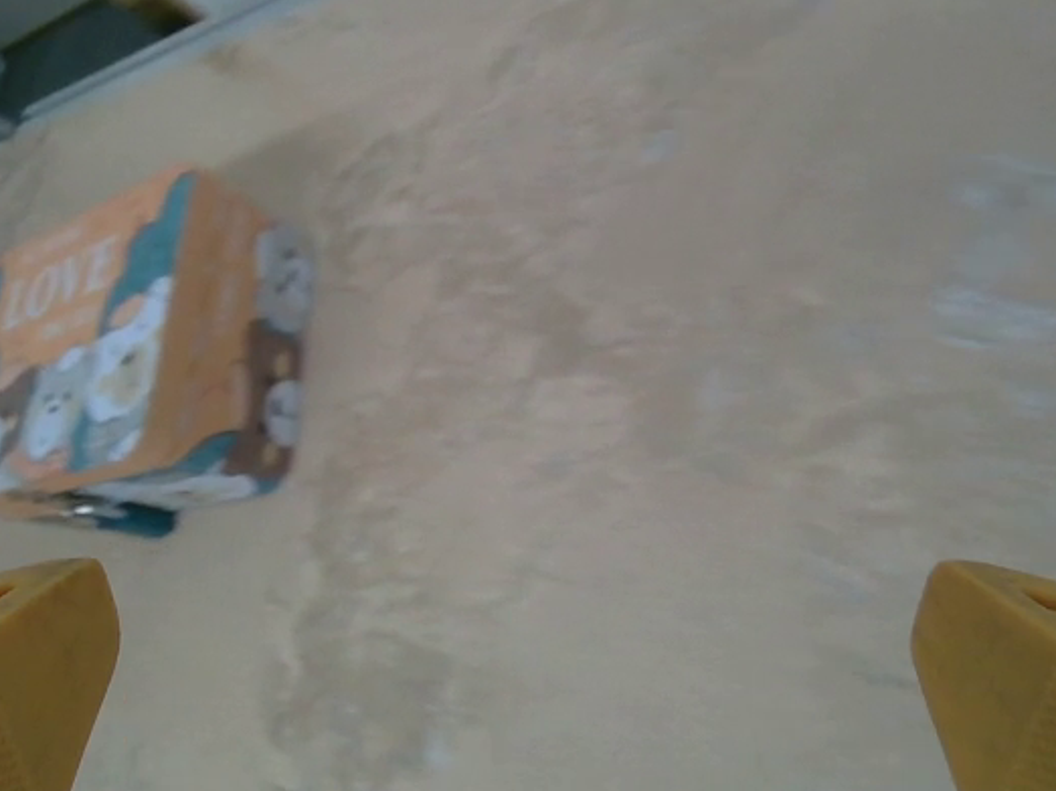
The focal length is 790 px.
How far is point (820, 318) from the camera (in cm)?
23.0
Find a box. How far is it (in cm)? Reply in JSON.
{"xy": [122, 371], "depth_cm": 29.5}
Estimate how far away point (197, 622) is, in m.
0.330
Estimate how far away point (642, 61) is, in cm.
30.4
